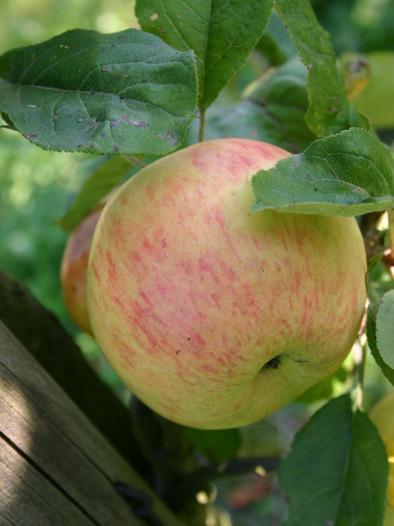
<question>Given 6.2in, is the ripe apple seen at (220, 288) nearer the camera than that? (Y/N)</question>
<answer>N</answer>
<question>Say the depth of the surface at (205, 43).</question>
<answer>I'd say 9.9in.</answer>
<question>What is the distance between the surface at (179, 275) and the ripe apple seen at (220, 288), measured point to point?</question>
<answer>They're about 0.5in apart.</answer>
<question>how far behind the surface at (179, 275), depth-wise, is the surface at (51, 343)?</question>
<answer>Around 2.9in deeper.</answer>
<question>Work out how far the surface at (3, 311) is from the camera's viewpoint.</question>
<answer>The depth is 11.3in.</answer>
